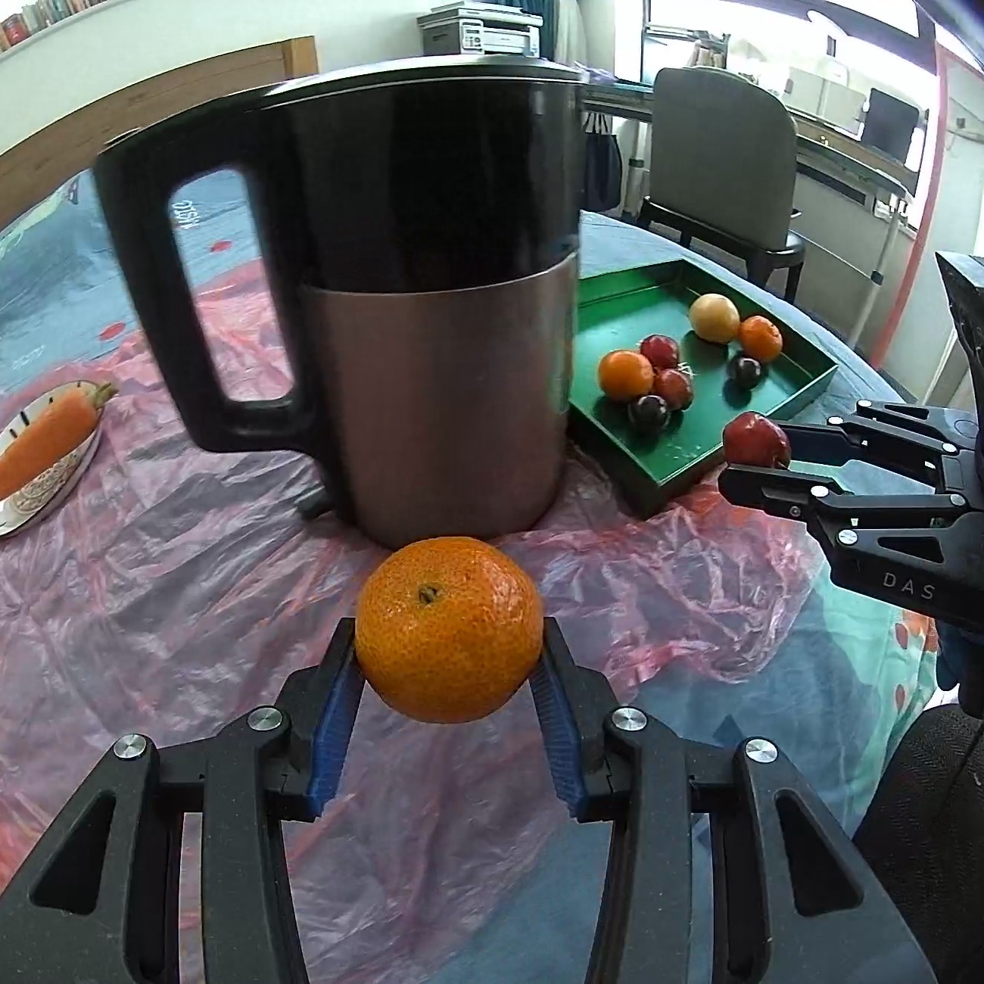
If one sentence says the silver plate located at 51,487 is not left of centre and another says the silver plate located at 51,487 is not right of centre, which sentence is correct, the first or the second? The second.
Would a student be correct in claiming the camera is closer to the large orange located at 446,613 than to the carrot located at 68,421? Yes.
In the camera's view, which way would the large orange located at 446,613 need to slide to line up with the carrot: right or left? Left.
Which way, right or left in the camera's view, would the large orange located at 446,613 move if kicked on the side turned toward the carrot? Right.
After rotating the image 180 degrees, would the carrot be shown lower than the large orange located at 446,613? Yes.
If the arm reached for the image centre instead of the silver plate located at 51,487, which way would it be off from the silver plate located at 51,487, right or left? Right.
